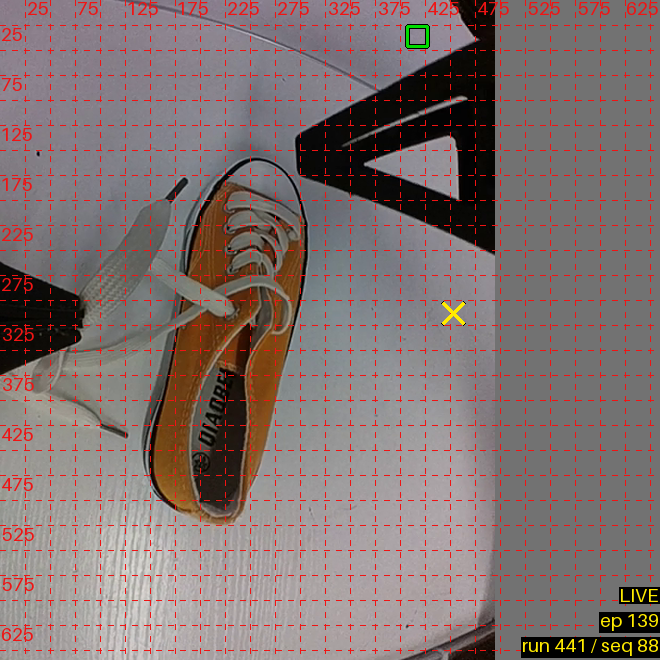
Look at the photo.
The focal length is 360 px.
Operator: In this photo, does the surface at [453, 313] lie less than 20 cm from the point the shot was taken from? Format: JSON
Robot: {"estimate": false}
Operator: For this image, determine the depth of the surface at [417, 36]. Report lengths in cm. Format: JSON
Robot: {"estimate_cm": 38.3}
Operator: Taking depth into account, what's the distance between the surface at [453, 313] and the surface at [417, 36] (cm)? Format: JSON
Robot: {"estimate_cm": 43.0}
